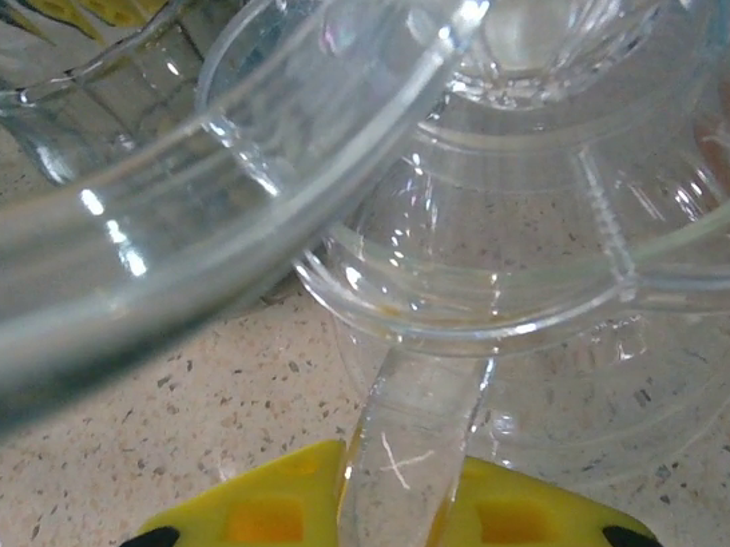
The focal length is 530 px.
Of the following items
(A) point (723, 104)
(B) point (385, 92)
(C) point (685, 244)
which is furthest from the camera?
(B) point (385, 92)

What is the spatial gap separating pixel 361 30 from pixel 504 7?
0.193 ft

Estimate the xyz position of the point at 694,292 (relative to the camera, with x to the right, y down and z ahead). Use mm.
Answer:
(93, 5, 143)

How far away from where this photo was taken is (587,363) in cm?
14.4

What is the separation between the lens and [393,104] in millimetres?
208

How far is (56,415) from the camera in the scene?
18.5cm

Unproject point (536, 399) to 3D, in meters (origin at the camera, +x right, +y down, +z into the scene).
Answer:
(0.048, 0.035, 0.143)

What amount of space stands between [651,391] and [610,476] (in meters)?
0.026

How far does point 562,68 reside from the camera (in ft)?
0.630

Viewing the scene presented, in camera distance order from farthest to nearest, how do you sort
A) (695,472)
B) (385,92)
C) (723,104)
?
(385,92), (723,104), (695,472)

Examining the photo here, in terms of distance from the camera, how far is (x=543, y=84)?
0.193m

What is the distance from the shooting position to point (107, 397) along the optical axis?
0.598ft

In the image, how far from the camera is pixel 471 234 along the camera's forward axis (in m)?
0.173

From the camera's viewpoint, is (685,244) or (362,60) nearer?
(685,244)

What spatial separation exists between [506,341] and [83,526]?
0.141 metres

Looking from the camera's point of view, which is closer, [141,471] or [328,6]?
[141,471]

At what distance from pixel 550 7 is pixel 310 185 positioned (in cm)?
11.7

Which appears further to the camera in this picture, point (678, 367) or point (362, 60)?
point (362, 60)

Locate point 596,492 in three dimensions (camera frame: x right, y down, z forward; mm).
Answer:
(59, 55, 129)

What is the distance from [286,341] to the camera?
0.174 m

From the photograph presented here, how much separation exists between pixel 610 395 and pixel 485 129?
0.104m

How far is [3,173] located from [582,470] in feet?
0.932

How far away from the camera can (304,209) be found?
0.192 metres
